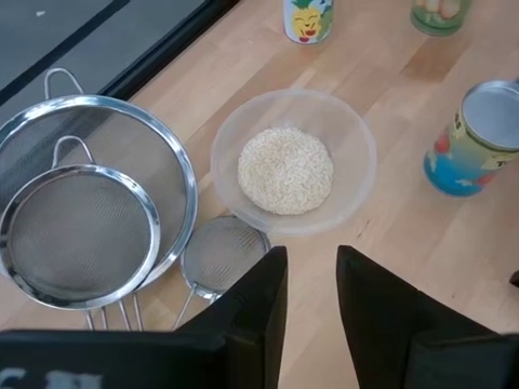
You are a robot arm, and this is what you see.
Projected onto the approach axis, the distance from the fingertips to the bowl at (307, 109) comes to 29 centimeters.
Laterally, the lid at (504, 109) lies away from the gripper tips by 18 centimeters to the right.
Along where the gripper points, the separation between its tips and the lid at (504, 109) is 20 centimeters.
